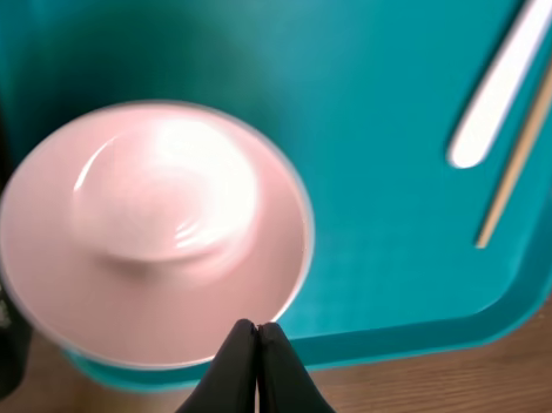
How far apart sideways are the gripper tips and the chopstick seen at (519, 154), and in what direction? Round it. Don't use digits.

Right by six inches.

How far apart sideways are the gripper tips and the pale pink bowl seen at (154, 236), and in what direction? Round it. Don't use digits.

Left by two inches.

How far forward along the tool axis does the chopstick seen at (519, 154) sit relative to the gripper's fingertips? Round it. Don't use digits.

Five inches.

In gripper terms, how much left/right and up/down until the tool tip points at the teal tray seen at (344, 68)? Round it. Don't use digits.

Right by two inches, then up by two inches.

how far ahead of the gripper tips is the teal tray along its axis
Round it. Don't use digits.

Five inches.

